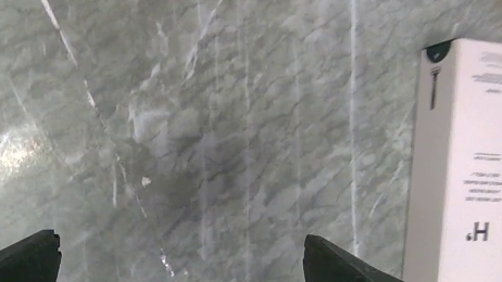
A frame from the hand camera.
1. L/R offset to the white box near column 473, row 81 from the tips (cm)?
right by 17.6
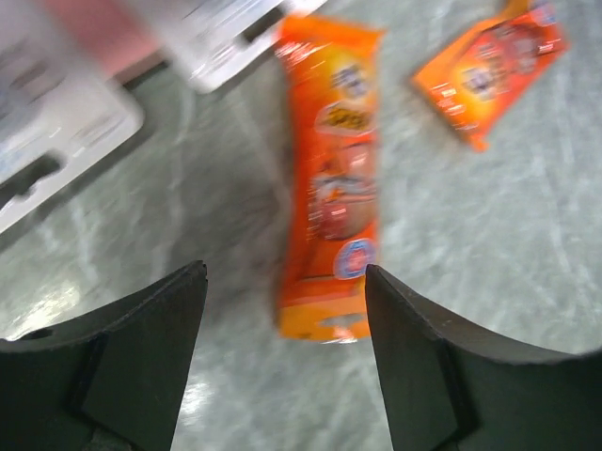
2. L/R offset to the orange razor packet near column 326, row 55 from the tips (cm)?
right by 1.9
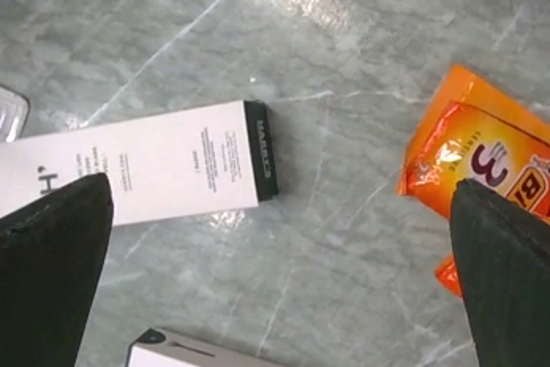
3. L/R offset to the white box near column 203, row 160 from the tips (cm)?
left by 4.5
